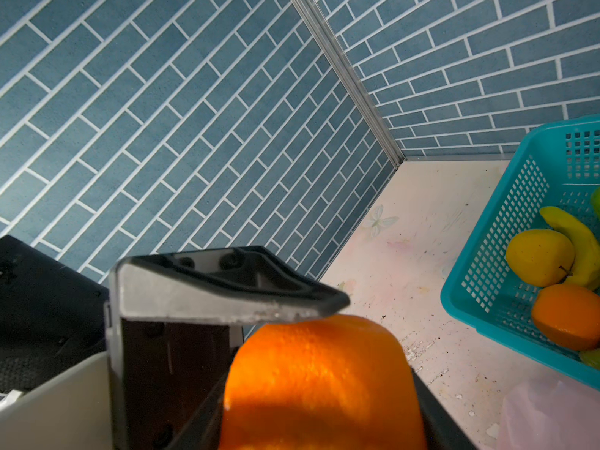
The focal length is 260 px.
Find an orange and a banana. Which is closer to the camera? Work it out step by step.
Orange: pixel (321, 389), depth ≈ 6.8 cm
Banana: pixel (589, 265), depth ≈ 34.5 cm
Depths: 6.8 < 34.5
Closer to the camera: orange
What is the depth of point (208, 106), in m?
0.58
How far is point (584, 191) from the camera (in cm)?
43.1
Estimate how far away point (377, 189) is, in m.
0.88
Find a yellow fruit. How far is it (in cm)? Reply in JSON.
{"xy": [541, 251], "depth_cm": 35.7}
